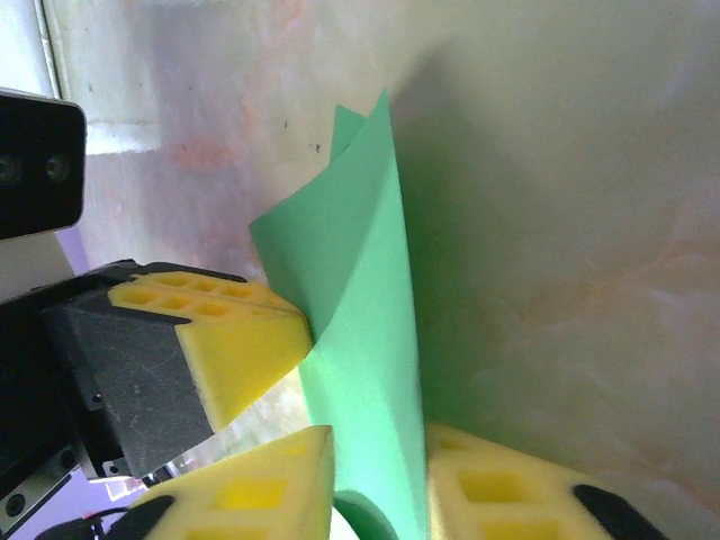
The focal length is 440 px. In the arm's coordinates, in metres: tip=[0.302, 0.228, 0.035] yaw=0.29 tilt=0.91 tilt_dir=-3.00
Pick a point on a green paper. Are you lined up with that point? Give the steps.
Green paper: pixel (331, 244)
Where the gripper would land if lowered vertically: (444, 401)
Offset right in the image: about -0.038 m
Offset up in the image: about 0.033 m
Image right, in the arm's axes = (cos(yaw), sin(yaw)) = (cos(0.29), sin(0.29)) = (0.958, 0.286)
Image up, in the arm's axes = (-sin(yaw), cos(yaw)) = (-0.286, 0.958)
Move = offset right * image right + offset up * image up = -0.038 * (0.958, 0.286) + 0.033 * (-0.286, 0.958) = (-0.046, 0.021) m
Target = tip + move = (0.302, 0.228) + (-0.046, 0.021) = (0.256, 0.249) m
Length of the move = sqrt((-0.046)^2 + 0.021^2) = 0.051 m
Lined up (within 0.02 m)? 0.051 >= 0.02, so no
